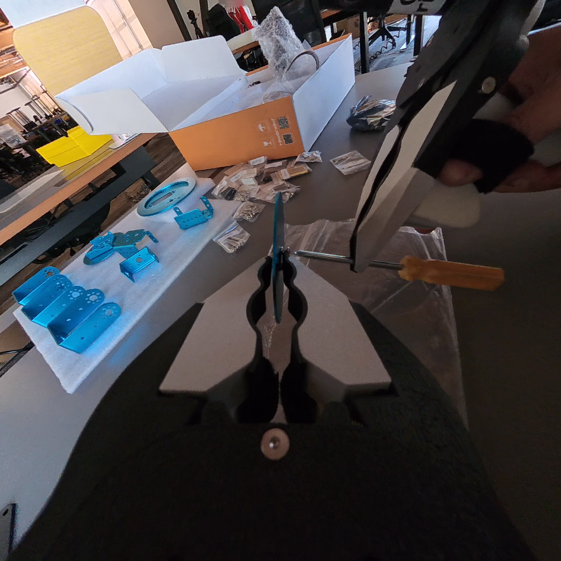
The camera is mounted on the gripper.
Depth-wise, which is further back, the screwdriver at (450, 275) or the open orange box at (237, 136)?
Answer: the open orange box
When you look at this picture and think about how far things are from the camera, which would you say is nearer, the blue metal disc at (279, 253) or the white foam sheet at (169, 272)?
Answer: the blue metal disc
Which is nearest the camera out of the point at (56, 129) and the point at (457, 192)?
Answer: the point at (457, 192)
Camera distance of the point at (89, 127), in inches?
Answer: ~22.3 in
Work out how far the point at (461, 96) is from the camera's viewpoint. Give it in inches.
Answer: ~4.0 in
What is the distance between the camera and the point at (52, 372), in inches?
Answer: ~10.7 in
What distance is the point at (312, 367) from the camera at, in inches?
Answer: ~2.8 in
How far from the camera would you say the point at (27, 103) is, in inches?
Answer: ~192.6 in
